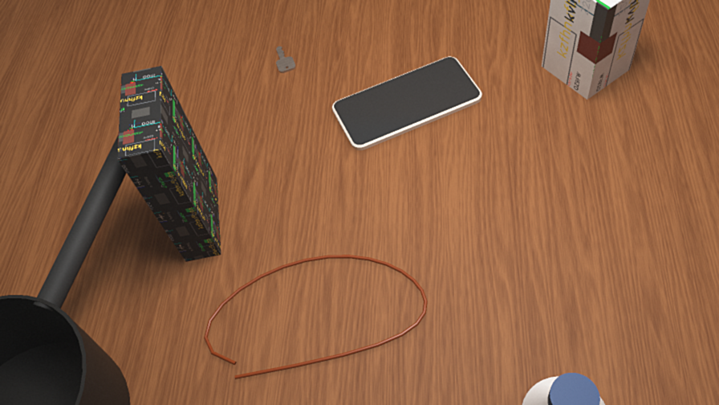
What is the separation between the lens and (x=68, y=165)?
2.579ft

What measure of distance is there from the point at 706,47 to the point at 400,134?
0.36 meters

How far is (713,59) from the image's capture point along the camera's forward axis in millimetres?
761

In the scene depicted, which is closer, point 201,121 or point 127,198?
point 127,198

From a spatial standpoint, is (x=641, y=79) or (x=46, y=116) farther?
(x=46, y=116)

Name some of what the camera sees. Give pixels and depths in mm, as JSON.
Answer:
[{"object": "box", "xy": [168, 163], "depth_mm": 568}, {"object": "phone", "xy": [405, 103], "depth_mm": 768}, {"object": "key", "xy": [284, 62], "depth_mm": 834}]

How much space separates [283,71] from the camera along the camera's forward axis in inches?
32.50

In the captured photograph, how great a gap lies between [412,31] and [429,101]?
0.12 m

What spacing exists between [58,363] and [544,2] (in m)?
0.67

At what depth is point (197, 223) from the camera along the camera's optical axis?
0.64 m

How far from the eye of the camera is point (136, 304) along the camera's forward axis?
674 mm

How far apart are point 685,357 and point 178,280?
0.47 metres

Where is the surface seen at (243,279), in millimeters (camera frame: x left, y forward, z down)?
(114, 676, 75)

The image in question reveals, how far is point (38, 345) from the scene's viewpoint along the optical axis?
2.149 ft

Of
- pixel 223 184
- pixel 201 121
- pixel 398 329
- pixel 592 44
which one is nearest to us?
pixel 398 329

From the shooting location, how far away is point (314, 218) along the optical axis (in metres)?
0.71

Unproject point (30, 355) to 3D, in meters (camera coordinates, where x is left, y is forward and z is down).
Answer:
(0.312, 0.652, 0.145)

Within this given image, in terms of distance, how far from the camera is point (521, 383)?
58.7 cm
